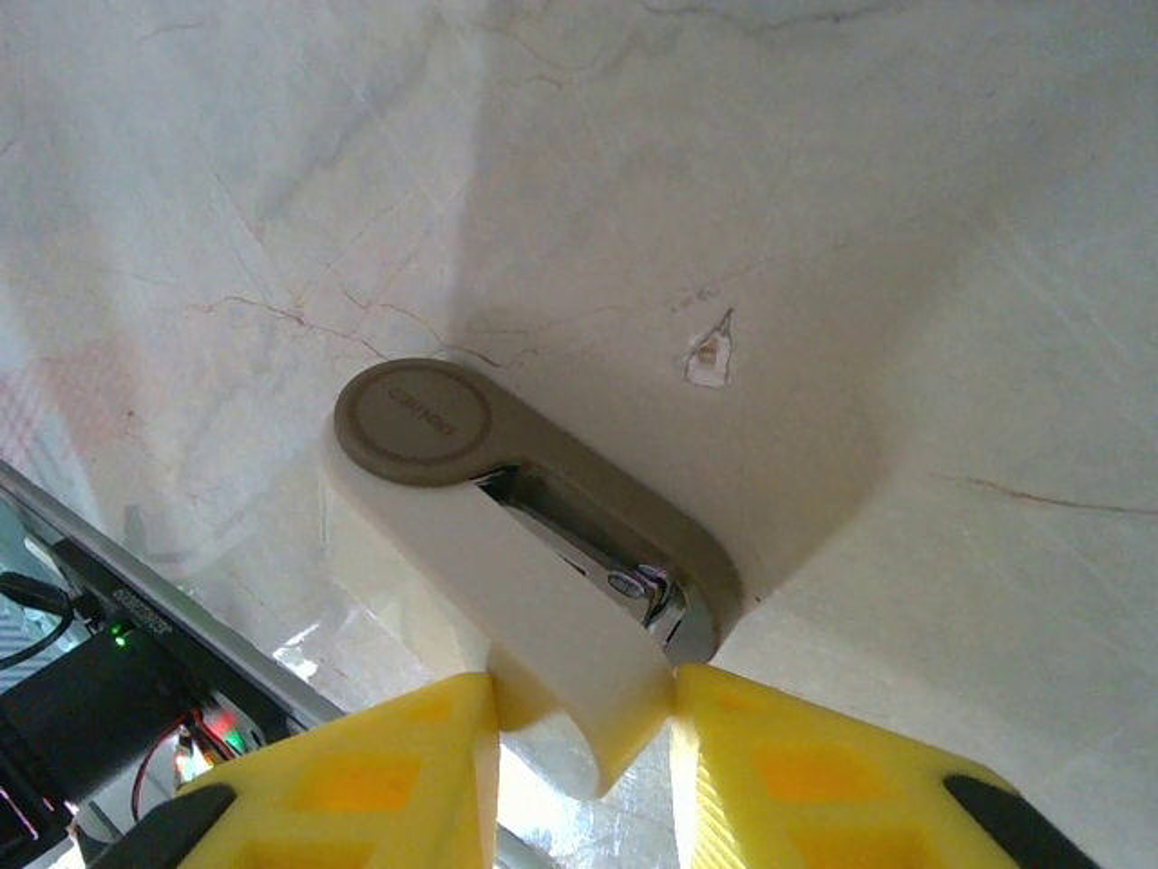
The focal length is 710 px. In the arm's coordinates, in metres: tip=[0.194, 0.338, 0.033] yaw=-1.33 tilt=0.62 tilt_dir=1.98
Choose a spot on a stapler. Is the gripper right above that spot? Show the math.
Stapler: at (525, 562)
Going straight down, the gripper lands at: (582, 705)
Gap right in the picture ≈ -0.011 m
Gap up in the picture ≈ 0.016 m
Picture right, in the arm's axes = (cos(yaw), sin(yaw)) = (cos(-1.33), sin(-1.33)) = (0.238, -0.971)
Picture up, in the arm's axes = (-sin(yaw), cos(yaw)) = (0.971, 0.238)
Move = gap right · picture right + gap up · picture up = -0.011 · (0.238, -0.971) + 0.016 · (0.971, 0.238) = (0.013, 0.014) m
Goal = tip + move = (0.194, 0.338) + (0.013, 0.014) = (0.207, 0.352) m
Length of the move = √(0.013² + 0.014²) = 0.019 m
Lined up (within 0.02 m)? 0.019 < 0.02, so yes
